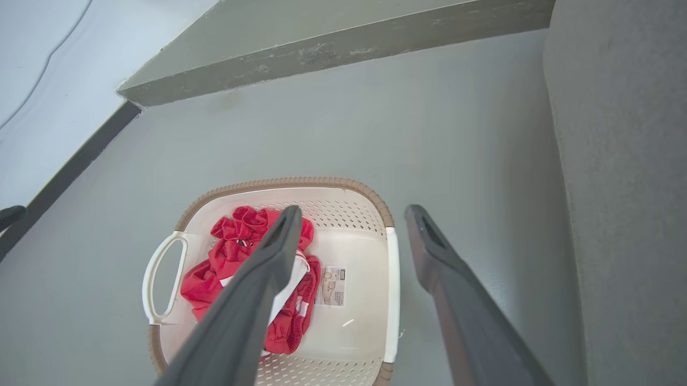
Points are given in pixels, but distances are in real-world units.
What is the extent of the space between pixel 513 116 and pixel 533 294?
249mm

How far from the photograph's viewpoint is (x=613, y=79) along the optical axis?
0.164m

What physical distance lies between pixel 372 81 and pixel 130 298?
2.097 ft

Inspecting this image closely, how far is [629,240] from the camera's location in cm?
14.8

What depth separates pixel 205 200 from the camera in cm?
33.5

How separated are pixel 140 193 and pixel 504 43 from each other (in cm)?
81.4

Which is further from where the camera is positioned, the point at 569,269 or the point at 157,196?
the point at 157,196

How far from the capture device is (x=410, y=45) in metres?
0.482

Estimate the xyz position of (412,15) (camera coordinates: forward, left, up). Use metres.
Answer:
(0.433, -0.116, 0.293)

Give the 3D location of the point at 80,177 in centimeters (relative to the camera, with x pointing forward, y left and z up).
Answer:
(73.9, 77.2, 3.9)

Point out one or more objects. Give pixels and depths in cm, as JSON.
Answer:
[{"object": "basket", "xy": [242, 187], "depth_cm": 32.0}]

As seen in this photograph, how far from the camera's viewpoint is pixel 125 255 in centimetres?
55.2

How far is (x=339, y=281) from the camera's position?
1.231ft

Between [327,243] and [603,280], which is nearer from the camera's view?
[603,280]

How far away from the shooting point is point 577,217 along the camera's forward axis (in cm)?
21.5

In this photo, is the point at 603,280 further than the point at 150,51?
No

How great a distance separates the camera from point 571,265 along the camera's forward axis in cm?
29.2

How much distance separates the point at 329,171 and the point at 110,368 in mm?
552
